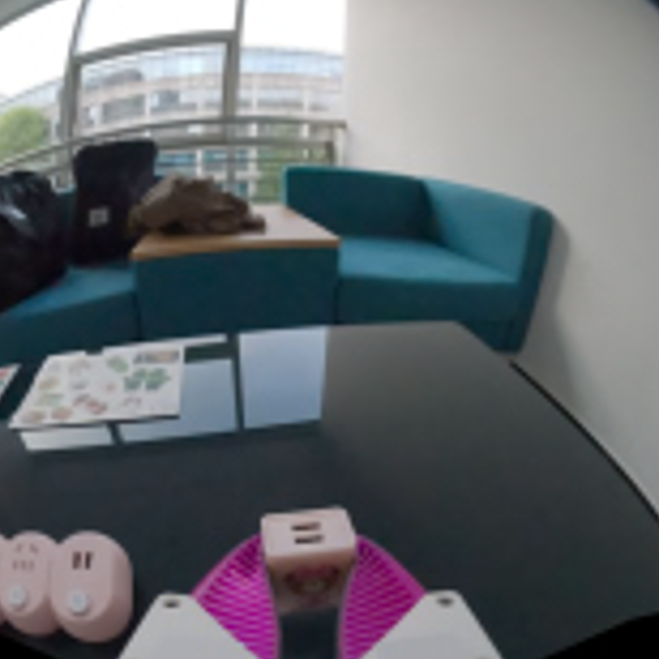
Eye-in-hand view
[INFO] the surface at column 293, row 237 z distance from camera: 882 mm
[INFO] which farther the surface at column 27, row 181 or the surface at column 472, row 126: the surface at column 472, row 126
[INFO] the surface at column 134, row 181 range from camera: 1121 mm
